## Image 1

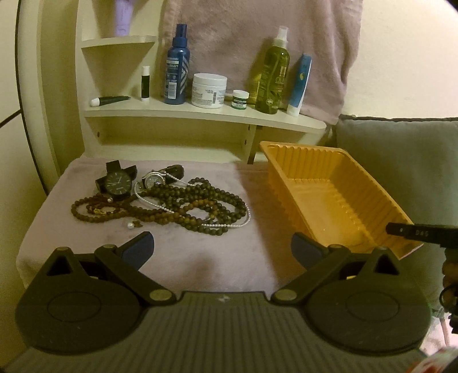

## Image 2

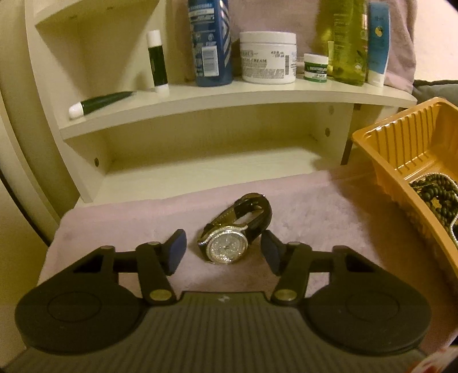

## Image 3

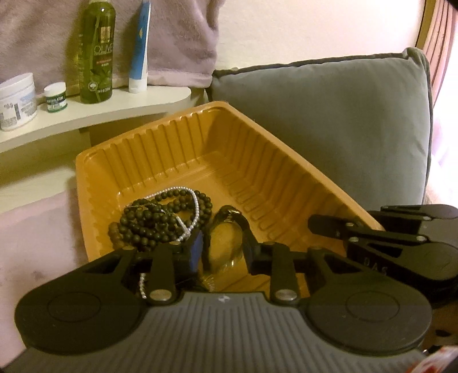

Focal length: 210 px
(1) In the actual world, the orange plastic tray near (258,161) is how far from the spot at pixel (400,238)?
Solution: Approx. 17.4 cm.
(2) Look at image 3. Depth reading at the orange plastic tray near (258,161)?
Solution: Approx. 24.5 cm.
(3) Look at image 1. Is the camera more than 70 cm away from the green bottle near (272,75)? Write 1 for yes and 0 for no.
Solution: 0
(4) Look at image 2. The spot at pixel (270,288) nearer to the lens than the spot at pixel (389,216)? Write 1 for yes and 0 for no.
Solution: 1
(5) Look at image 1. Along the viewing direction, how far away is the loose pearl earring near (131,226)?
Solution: Approx. 24.9 cm.
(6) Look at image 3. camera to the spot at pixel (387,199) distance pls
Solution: Approx. 23.0 cm.
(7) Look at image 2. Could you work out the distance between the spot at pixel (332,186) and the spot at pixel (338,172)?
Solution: Approx. 3.3 cm.
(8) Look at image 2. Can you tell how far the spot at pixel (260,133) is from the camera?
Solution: Approx. 30.8 cm.
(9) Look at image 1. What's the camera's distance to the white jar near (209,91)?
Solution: Approx. 35.2 cm.
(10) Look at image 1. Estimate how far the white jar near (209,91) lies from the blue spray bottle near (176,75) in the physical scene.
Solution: Approx. 6.5 cm.
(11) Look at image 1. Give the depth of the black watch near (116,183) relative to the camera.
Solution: Approx. 28.2 cm.
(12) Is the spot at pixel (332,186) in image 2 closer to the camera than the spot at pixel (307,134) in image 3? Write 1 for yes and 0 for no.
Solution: 1
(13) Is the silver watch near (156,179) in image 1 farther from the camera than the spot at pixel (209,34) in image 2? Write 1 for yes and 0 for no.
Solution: 1
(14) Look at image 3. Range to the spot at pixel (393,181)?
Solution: Approx. 22.1 cm.
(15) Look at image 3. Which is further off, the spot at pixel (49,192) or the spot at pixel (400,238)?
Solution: The spot at pixel (49,192).
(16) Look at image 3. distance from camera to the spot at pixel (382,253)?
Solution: Approx. 9.6 cm.
